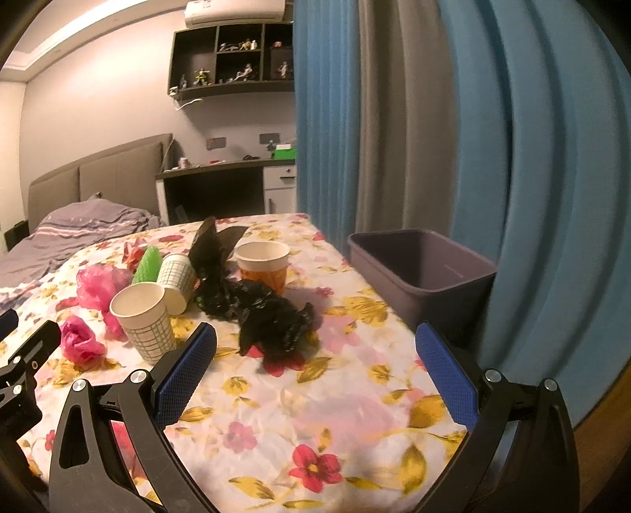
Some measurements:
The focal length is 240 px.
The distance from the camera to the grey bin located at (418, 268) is 562 millimeters.
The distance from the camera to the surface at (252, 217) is 758 millimeters.
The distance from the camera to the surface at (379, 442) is 152 millimeters.
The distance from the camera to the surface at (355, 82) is 569 millimeters.
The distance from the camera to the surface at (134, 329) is 186 millimeters.
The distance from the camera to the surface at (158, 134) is 1566 millimeters.
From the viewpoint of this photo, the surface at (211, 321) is 297 millimeters away.
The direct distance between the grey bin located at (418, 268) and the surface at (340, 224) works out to 362 millimeters.
